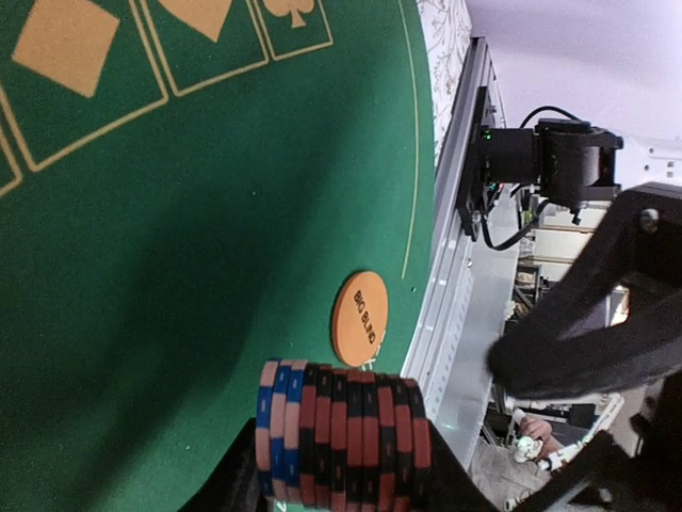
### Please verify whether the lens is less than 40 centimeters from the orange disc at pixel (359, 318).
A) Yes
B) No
A)

